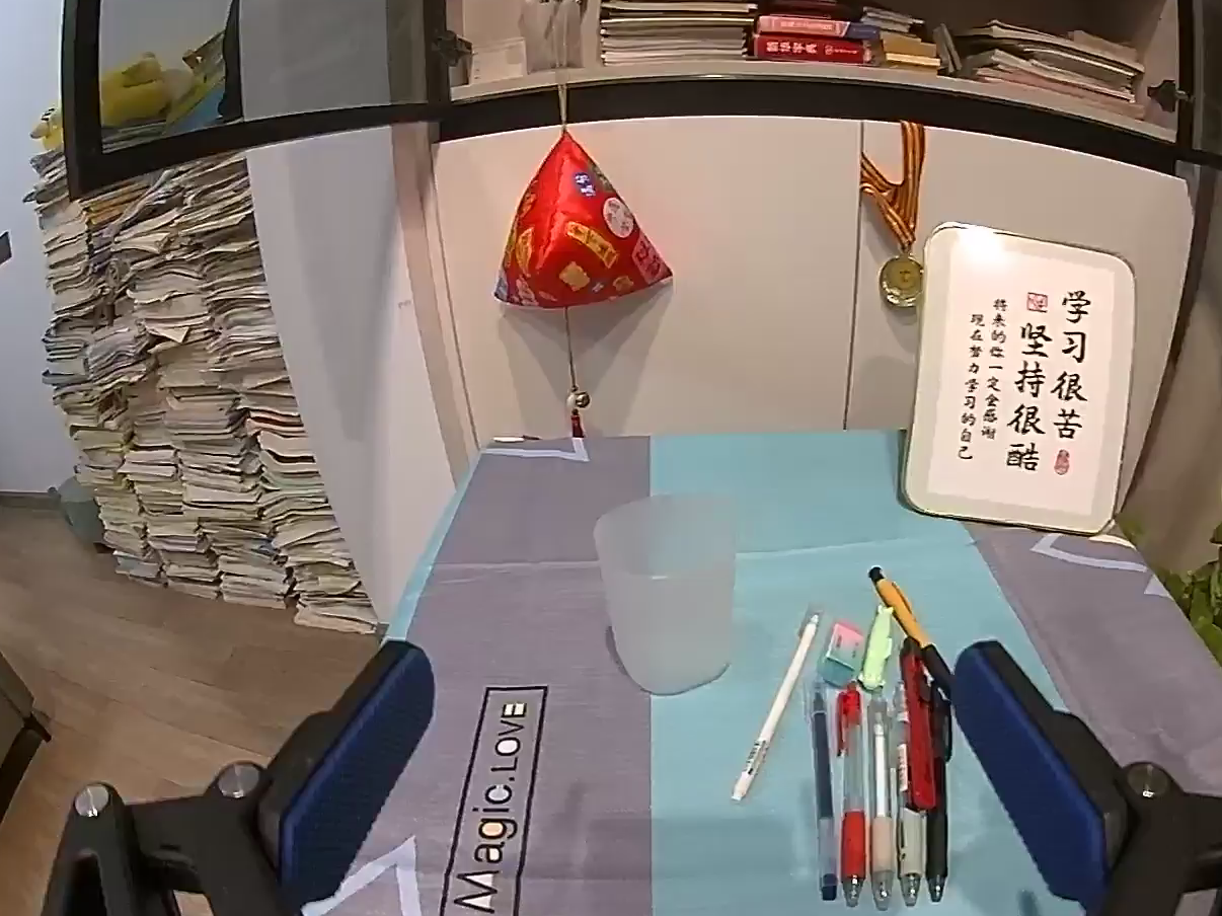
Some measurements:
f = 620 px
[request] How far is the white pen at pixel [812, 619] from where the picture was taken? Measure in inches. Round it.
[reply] Around 16 in.
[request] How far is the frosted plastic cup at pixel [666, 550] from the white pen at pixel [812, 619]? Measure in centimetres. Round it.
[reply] Around 11 cm.
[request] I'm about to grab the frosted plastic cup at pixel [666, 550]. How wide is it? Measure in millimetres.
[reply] The frosted plastic cup at pixel [666, 550]: about 67 mm.
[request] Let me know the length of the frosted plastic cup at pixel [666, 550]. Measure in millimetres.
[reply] 114 mm or so.
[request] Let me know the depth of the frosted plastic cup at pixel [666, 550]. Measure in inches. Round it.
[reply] Roughly 14 in from the viewpoint.
